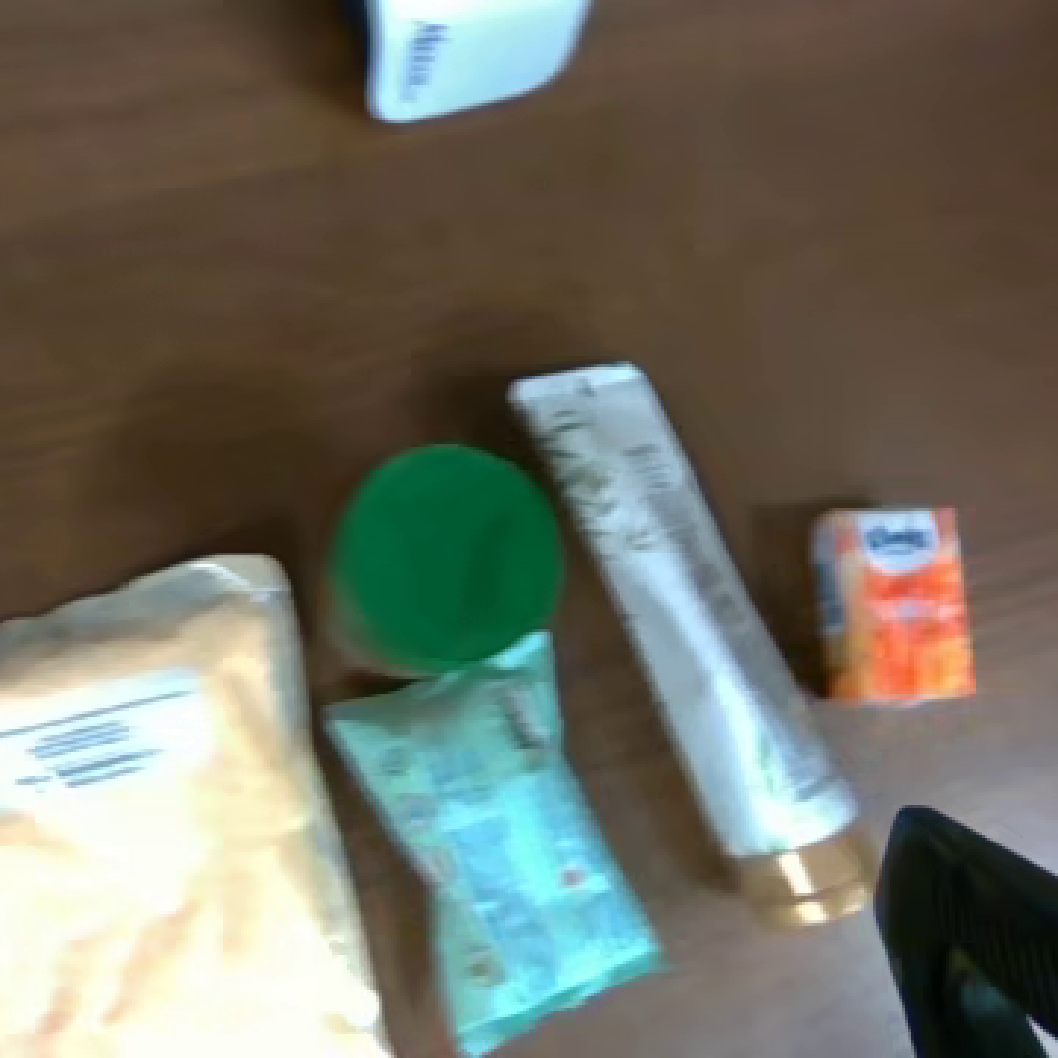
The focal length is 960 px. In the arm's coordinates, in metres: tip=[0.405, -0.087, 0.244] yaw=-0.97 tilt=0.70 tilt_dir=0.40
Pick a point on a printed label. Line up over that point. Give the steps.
Printed label: at (74, 739)
Where the gripper would land: (289, 783)
Error right in the image ~ -0.069 m
Error up in the image ~ 0.014 m
Image right, in the arm's axes = (cos(yaw), sin(yaw)) = (cos(-0.97), sin(-0.97)) = (0.565, -0.825)
Image up, in the arm's axes = (-sin(yaw), cos(yaw)) = (0.825, 0.565)
Move = error right * image right + error up * image up = -0.069 * (0.565, -0.825) + 0.014 * (0.825, 0.565) = (-0.027, 0.065) m
New position = tip + move = (0.405, -0.087) + (-0.027, 0.065) = (0.378, -0.022) m
Length of the move = sqrt((-0.027)**2 + 0.065**2) = 0.070 m
Lined up to begin with (within 0.02 m)? 0.070 >= 0.02, so no
